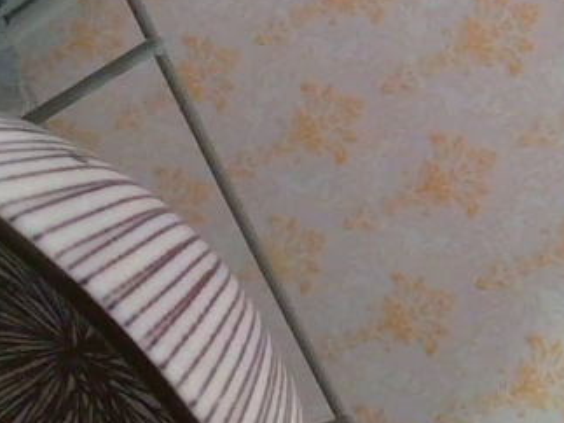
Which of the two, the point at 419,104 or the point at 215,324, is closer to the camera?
the point at 215,324

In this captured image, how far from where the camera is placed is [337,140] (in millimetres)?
463

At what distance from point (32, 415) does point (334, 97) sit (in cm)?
36.0

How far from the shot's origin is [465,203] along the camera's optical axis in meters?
0.44

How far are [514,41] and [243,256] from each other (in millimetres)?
228

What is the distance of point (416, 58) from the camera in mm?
445

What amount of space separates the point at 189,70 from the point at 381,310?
0.22 m

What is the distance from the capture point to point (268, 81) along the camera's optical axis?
47.8cm

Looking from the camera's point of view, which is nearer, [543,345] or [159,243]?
[159,243]

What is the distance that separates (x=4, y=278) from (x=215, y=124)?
37.9 centimetres

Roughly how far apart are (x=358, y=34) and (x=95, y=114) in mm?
206

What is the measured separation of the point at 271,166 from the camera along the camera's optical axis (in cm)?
47.8

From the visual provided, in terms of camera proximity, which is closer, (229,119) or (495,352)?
(495,352)

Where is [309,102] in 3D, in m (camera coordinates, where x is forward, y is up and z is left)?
(0.468, 0.074, -0.019)

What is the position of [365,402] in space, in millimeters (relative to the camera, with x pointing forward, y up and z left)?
(458, -131, -57)

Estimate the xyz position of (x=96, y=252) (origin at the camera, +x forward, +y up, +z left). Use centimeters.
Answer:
(6.3, -0.4, 1.7)

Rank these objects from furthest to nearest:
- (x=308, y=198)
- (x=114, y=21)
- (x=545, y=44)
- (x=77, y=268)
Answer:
1. (x=114, y=21)
2. (x=308, y=198)
3. (x=545, y=44)
4. (x=77, y=268)

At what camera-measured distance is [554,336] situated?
1.375 feet

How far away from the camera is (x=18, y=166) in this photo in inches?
2.65

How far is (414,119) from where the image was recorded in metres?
0.45

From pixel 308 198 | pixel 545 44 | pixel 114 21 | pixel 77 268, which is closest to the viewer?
pixel 77 268

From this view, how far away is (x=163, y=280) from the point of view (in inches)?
2.75

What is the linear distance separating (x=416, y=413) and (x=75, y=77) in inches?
13.73
